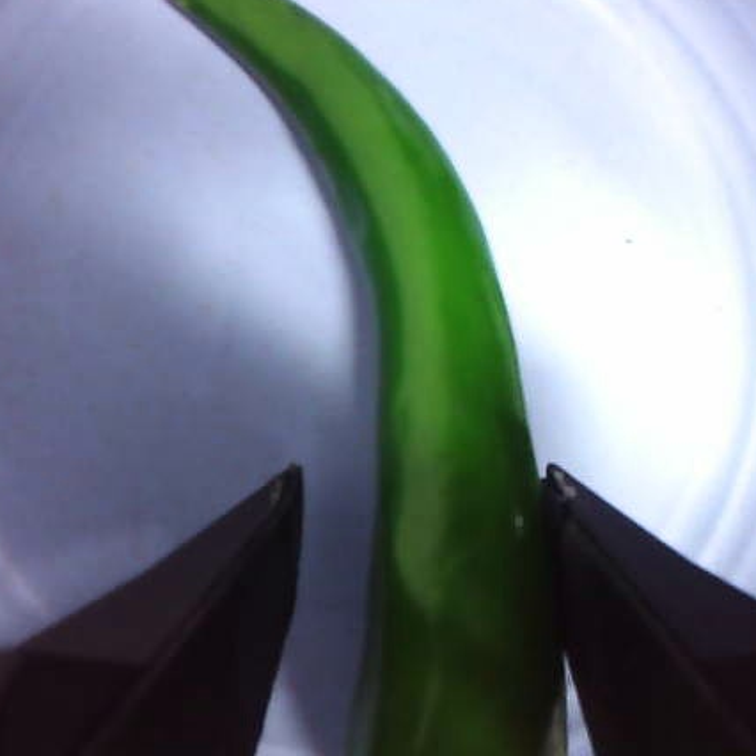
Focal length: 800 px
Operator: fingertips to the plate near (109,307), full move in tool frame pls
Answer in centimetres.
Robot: left 6.2 cm, up 2.0 cm, forward 3.6 cm
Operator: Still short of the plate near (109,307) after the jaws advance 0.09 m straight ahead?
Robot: no
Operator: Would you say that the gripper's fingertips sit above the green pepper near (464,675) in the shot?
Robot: yes
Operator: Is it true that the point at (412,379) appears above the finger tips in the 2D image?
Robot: yes
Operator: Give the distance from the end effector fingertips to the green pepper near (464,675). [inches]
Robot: 1.2 in
